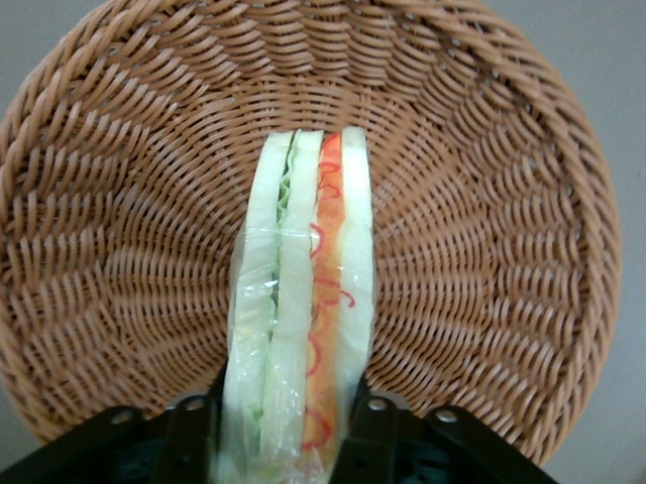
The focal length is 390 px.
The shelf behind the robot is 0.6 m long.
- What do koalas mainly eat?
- Eucalyptus leaves
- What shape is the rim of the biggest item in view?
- Its rim is round.
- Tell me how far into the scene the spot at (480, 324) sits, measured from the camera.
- 8.8 in
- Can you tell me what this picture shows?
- A black gripper has a plastic-wrapped sandwich between its jaws, with a brown wicker basket behind it on a plain grey surface.
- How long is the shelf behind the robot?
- The shelf is 0.6 m long.
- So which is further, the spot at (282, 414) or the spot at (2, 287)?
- The spot at (2, 287)
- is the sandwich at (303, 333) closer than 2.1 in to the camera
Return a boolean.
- False
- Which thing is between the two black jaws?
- A wrapped sandwich
